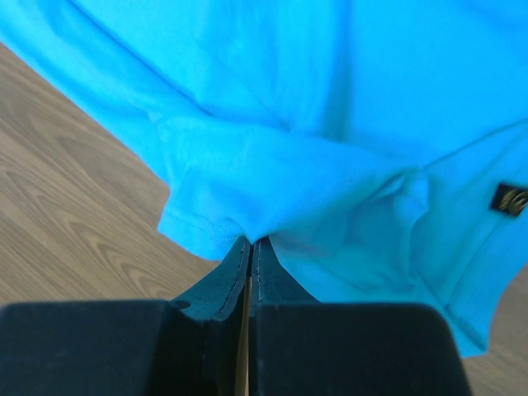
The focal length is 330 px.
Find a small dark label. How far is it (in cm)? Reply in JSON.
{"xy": [510, 200], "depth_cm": 16.3}
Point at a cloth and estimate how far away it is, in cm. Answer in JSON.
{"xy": [349, 131], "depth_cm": 18.7}
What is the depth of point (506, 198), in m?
0.163
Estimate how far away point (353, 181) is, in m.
0.181
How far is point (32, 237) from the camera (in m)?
0.319
